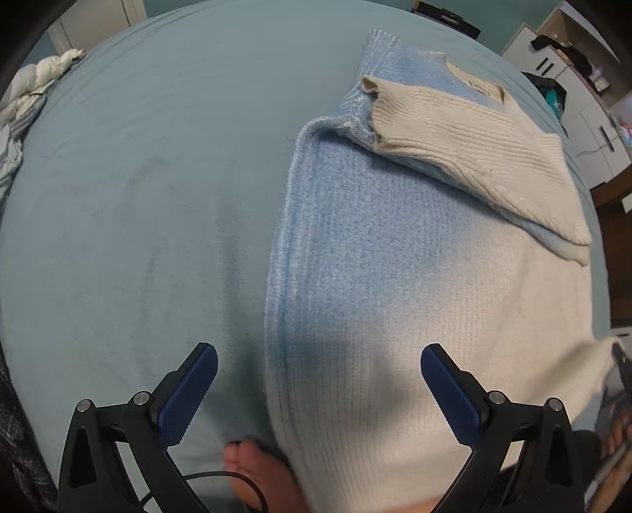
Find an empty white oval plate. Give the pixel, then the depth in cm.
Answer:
I can't find the empty white oval plate in this picture.
